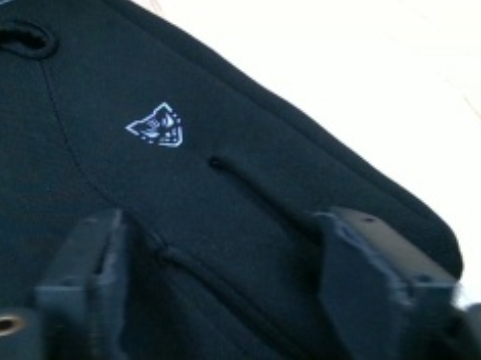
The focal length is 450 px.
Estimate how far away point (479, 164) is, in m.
0.130
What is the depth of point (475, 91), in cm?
13.9
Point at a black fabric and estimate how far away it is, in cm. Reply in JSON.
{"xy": [52, 113], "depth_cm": 13.3}
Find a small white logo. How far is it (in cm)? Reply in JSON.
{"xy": [158, 127], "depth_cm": 12.8}
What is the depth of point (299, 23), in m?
0.154
